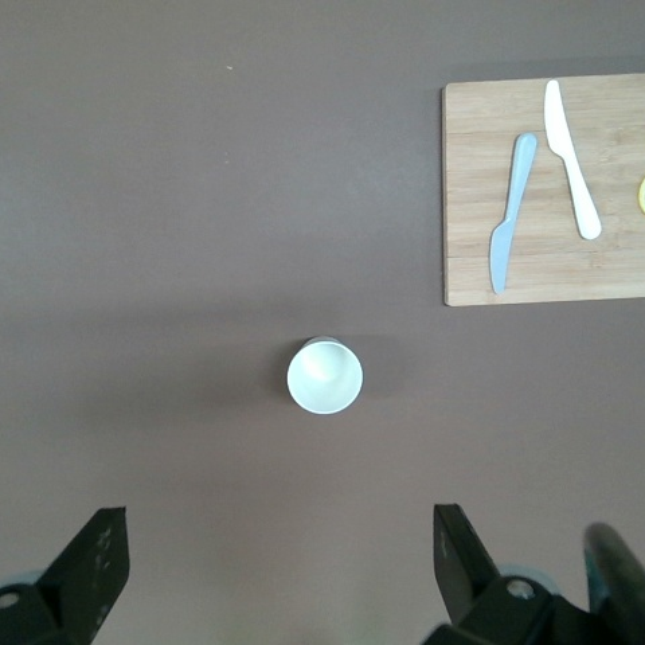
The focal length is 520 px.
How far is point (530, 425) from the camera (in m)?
0.626
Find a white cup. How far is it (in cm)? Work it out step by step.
Location: (325, 372)
Endpoints: (298, 403), (350, 350)
Apparent size = √((350 − 298)² + (403 − 350)²) = 74 px
Physical size ≈ 7.9 cm
Depth = focal length × physical size / apparent size = 520 × 7.9 / 74 = 55.5 cm
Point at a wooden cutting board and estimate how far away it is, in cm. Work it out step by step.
Location: (641, 258)
Endpoints: (588, 77), (598, 298)
Apparent size = √((598 − 588)² + (298 − 77)²) = 221 px
Physical size ≈ 24.0 cm
Depth = focal length × physical size / apparent size = 520 × 24.0 / 221 = 56.5 cm
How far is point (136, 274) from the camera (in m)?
0.595
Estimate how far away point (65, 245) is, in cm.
58.9
